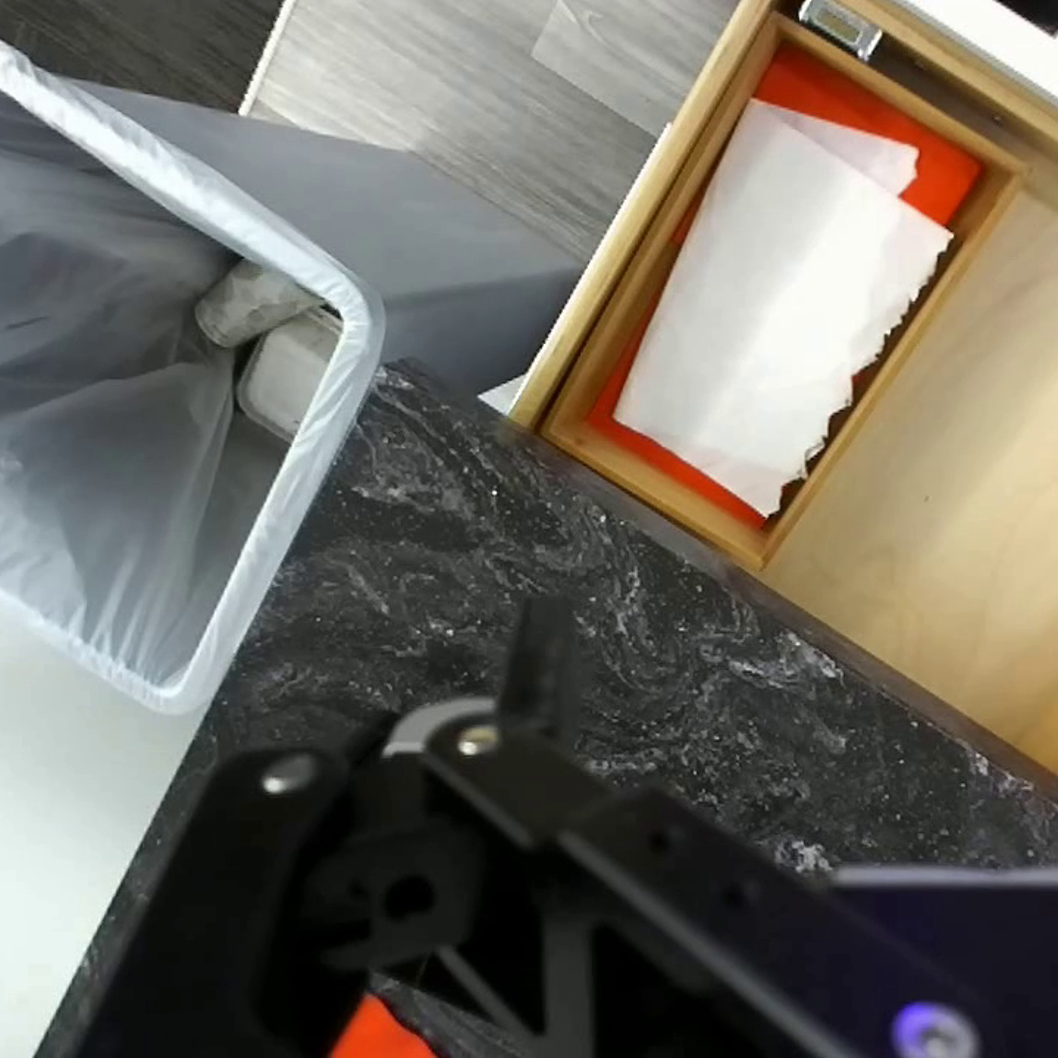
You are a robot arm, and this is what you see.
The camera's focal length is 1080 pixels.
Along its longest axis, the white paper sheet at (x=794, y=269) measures nineteen centimetres.
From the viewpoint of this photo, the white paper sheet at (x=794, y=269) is sixty-two centimetres away.
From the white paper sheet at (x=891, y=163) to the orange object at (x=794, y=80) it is seven centimetres.
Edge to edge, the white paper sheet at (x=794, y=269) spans twelve centimetres.
